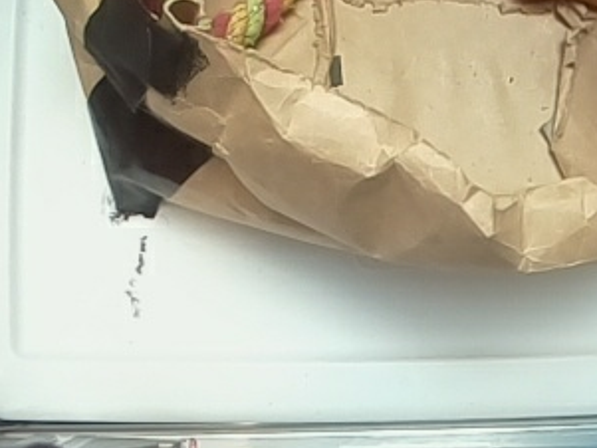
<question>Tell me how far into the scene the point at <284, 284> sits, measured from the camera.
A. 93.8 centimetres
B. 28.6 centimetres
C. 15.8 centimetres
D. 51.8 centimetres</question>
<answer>B</answer>
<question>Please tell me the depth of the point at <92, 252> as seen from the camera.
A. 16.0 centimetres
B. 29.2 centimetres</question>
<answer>B</answer>
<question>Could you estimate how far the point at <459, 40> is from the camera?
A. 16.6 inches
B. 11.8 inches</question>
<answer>B</answer>
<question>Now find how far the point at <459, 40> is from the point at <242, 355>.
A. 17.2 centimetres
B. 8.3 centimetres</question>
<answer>A</answer>
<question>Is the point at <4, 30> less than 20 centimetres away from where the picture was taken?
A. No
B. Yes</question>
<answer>A</answer>
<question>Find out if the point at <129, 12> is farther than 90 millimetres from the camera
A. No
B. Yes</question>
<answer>B</answer>
